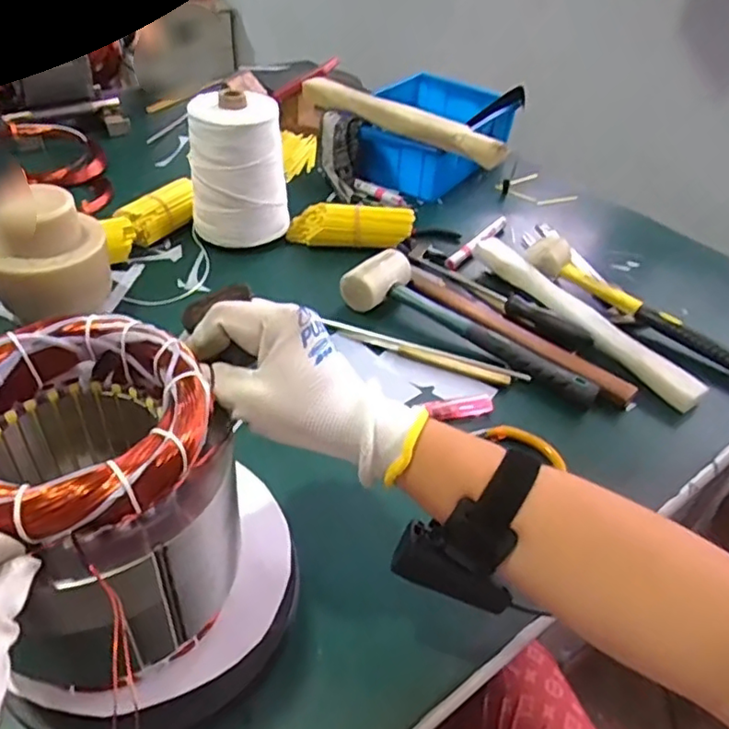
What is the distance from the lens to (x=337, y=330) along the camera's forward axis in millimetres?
644

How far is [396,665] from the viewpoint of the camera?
1.312 ft

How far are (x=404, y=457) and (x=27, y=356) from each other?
0.21 metres

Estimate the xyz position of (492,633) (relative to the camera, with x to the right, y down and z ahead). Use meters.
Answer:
(0.086, 0.181, 0.408)

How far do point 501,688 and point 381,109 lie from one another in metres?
0.74

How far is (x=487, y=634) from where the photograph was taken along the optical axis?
0.41 m

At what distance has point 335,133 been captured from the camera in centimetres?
88.9

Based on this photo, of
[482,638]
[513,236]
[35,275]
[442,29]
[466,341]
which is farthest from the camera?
[442,29]

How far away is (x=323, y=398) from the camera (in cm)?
32.8

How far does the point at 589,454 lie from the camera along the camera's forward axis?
596mm

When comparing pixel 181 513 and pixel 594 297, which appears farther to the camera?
pixel 594 297

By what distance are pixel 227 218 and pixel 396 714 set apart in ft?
1.81

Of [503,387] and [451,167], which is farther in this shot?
[451,167]

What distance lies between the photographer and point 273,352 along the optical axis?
331 millimetres

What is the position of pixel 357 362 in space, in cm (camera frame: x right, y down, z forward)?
(-0.7, -0.2, 61.9)

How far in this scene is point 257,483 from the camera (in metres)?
0.47

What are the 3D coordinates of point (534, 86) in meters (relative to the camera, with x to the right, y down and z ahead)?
(0.454, -0.742, 1.626)

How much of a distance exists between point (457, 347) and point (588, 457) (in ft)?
0.57

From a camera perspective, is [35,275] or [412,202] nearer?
[35,275]

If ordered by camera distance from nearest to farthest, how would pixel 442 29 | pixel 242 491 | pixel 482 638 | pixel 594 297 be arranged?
pixel 482 638 → pixel 242 491 → pixel 594 297 → pixel 442 29

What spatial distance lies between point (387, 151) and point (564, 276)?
0.33 meters

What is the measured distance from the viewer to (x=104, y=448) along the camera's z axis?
1.253ft

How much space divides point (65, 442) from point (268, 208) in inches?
17.63
